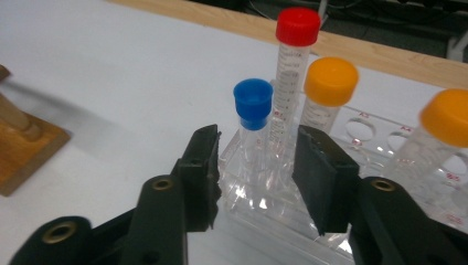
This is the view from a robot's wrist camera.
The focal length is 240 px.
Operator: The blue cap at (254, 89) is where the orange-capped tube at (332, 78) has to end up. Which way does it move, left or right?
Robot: Left.
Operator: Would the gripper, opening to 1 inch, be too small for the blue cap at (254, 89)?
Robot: No.
